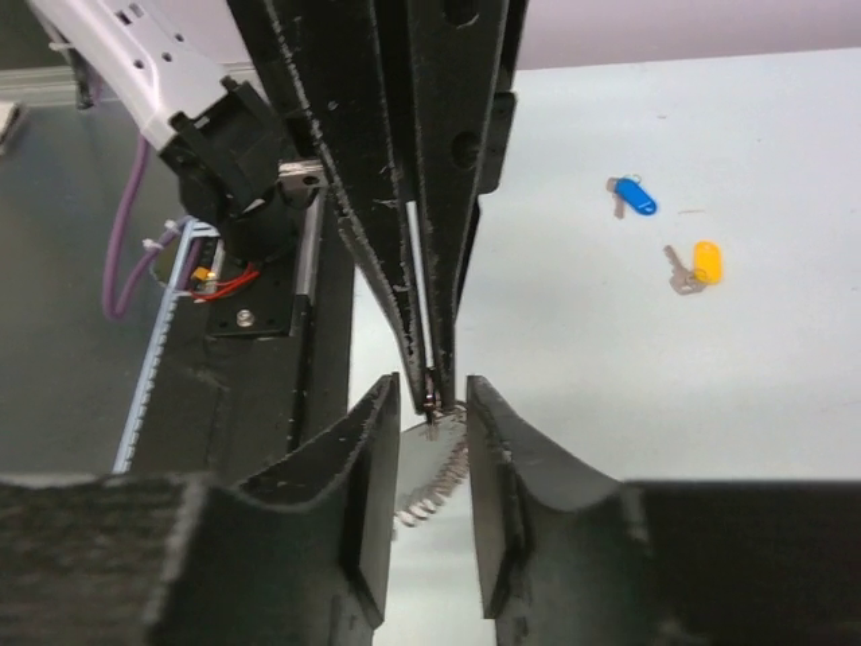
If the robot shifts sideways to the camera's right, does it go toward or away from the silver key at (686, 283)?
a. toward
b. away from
a
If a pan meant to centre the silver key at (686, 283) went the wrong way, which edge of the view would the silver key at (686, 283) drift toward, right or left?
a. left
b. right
b
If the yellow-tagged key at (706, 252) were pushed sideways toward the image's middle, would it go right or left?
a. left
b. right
a
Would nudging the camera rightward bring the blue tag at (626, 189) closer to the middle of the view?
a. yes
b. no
a
